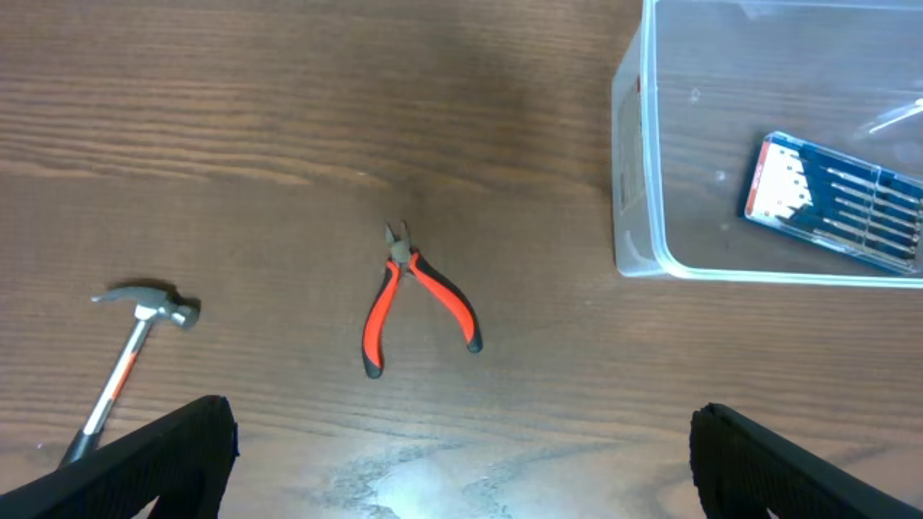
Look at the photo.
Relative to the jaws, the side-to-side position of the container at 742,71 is 8.9 in to the right.
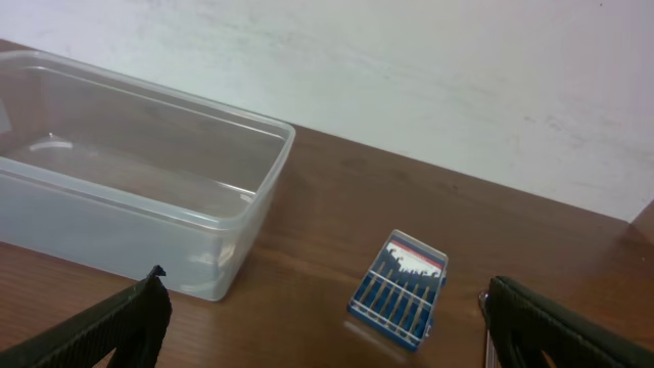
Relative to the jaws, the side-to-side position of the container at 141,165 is 8.8 in to the left.
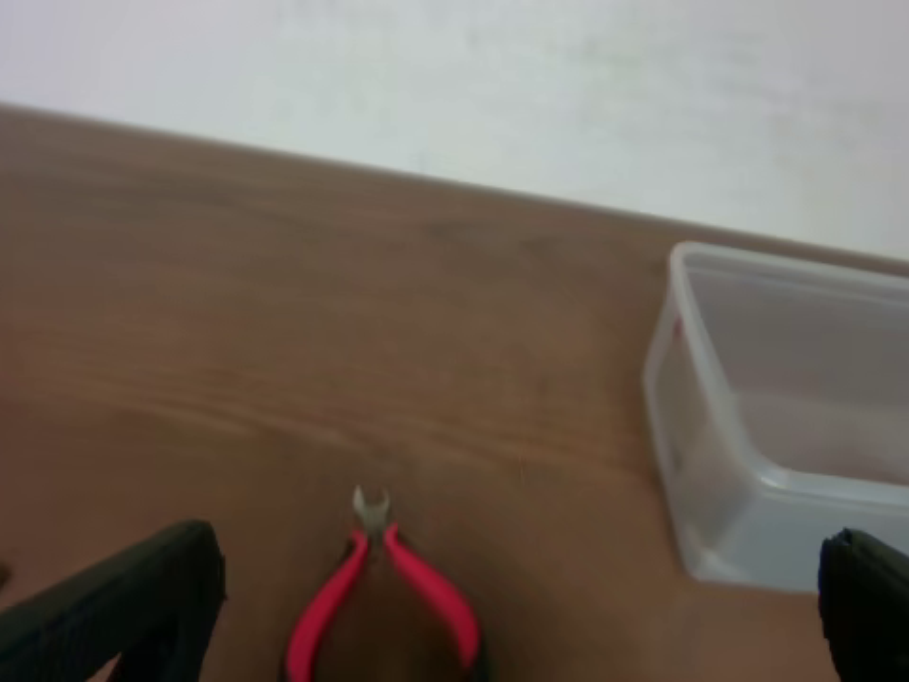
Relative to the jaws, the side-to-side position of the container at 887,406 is 10.6 in to the right.
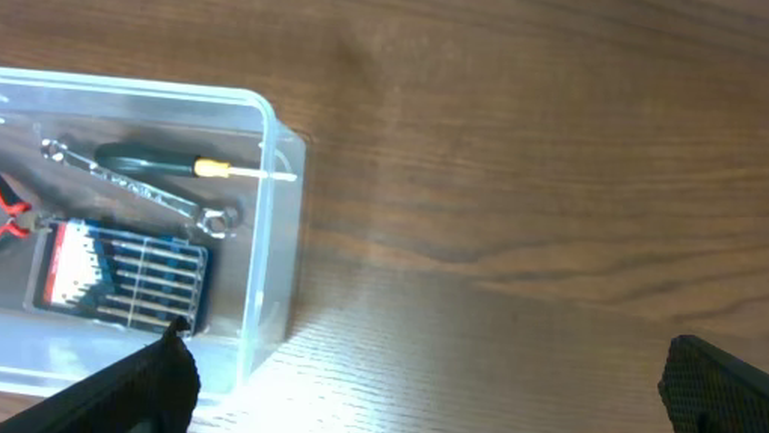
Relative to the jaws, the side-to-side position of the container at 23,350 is 11.8 in to the left.
